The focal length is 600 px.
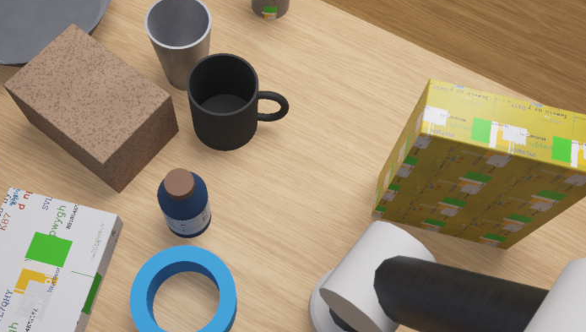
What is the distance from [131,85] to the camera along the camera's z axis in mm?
665

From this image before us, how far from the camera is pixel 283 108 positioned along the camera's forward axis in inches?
27.72

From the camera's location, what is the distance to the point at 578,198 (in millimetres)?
557

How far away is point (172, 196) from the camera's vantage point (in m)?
0.60

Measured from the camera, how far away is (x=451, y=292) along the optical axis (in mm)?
423

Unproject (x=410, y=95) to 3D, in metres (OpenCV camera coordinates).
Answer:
(0.152, -0.092, 0.790)

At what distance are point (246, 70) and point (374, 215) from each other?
226mm

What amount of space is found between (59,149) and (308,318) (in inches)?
14.22

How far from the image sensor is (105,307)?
0.66m

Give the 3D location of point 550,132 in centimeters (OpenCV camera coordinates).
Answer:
(21.9, -2.9, 52.4)

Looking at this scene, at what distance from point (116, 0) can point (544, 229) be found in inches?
24.56

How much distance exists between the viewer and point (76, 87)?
2.163ft

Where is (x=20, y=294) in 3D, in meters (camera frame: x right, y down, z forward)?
(-0.285, 0.134, 0.620)

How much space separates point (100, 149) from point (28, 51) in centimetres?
23.9

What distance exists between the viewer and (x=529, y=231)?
0.65 m

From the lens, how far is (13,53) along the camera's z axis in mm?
770
